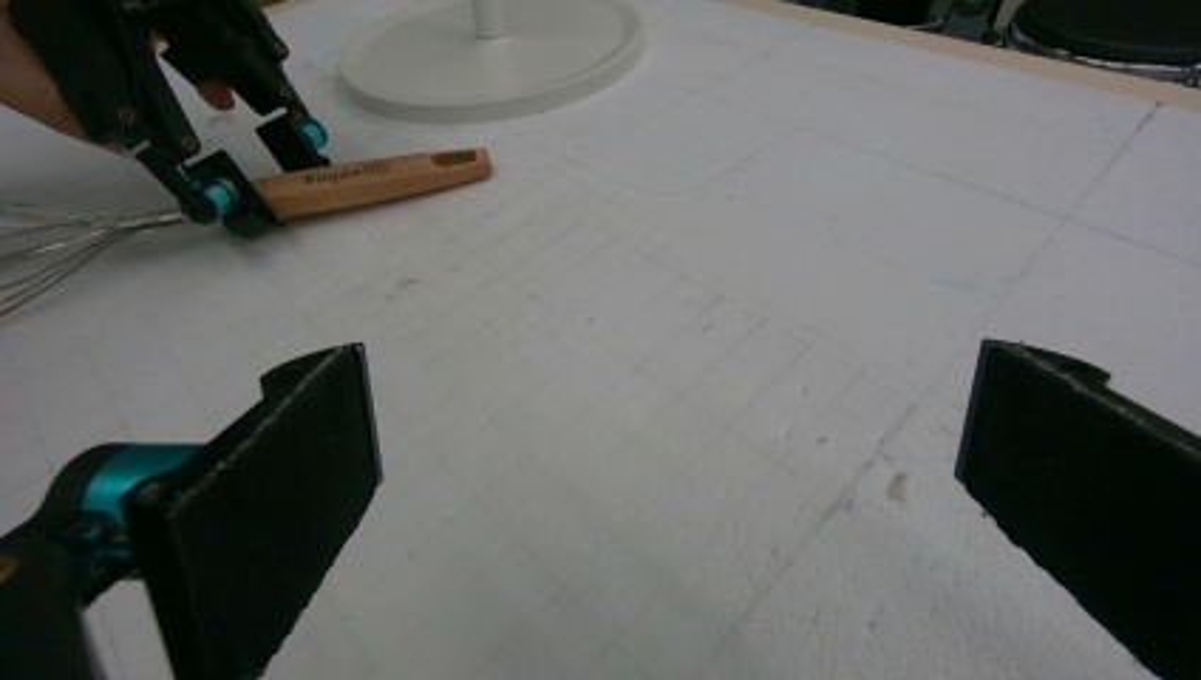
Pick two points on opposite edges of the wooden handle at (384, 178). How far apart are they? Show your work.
True size ≈ 10.5 cm
Edge pixels: (265, 200), (488, 160)
Apparent size = √((488 − 265)² + (200 − 160)²) = 227 px
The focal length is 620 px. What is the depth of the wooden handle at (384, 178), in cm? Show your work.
Distance = focal length × true size / apparent size = 620 × 10.5 / 227 = 28.7 cm
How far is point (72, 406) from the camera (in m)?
0.228
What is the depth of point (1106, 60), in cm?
84.3
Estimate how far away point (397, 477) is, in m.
0.193
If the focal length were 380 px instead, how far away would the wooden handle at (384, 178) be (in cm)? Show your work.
Distance = focal length × true size / apparent size = 380 × 10.5 / 227 = 17.6 cm
